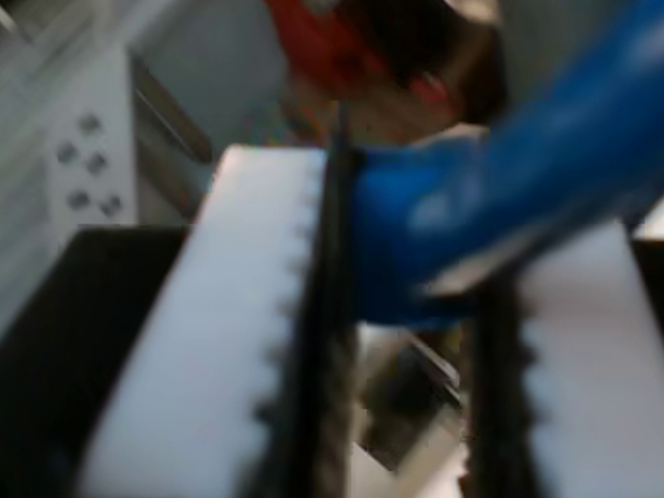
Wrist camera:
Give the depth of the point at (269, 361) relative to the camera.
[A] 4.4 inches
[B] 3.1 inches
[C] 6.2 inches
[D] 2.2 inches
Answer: [B] 3.1 inches
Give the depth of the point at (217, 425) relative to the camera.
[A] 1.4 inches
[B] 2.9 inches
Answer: [B] 2.9 inches
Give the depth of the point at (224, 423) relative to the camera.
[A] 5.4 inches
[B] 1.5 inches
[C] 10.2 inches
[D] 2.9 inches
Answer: [D] 2.9 inches
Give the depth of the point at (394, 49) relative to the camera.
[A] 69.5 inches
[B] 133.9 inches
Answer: [B] 133.9 inches
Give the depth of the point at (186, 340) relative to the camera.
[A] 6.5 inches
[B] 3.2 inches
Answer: [B] 3.2 inches
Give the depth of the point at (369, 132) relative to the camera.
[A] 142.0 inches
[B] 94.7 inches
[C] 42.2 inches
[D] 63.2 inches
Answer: [A] 142.0 inches
